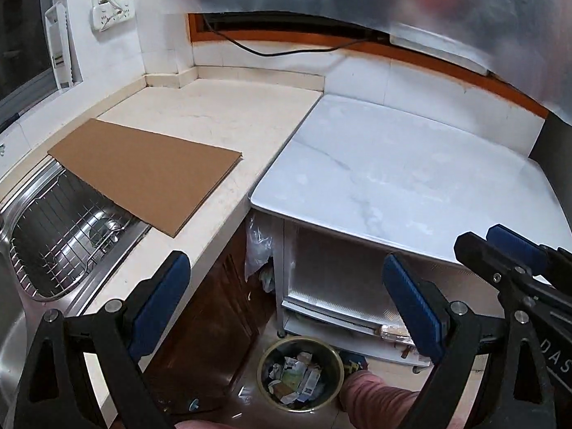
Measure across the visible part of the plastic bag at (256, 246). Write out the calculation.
True size: about 4.1 cm
Endpoints: (246, 246), (272, 247)
Size in pixels = sqrt((272 - 246)^2 + (247 - 246)^2) = 26 px
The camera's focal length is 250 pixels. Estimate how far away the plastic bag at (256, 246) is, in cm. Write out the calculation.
Depth = focal length * true size / size in pixels = 250 * 4.1 / 26 = 39.4 cm
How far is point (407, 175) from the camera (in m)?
0.365
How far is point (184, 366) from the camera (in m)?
0.312
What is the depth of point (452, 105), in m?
0.476
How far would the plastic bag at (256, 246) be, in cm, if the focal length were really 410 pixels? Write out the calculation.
Depth = focal length * true size / size in pixels = 410 * 4.1 / 26 = 64.7 cm
